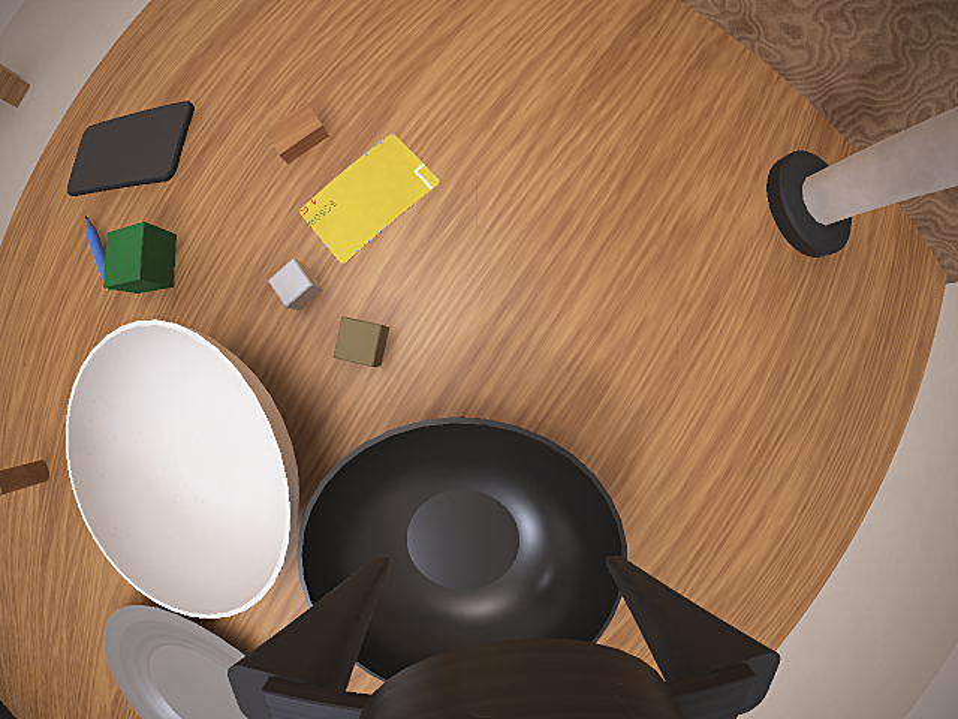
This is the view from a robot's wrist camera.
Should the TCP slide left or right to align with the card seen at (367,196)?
left
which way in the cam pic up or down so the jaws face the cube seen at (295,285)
up
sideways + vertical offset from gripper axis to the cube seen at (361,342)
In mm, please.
left 77, up 90
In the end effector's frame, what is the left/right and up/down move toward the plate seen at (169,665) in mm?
left 308, down 218
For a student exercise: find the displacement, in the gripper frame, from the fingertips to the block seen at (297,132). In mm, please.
left 134, up 237, forward 101
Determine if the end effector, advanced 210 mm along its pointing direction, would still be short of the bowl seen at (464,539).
No
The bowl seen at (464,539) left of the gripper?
Yes
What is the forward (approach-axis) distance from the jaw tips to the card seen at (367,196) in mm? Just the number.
117
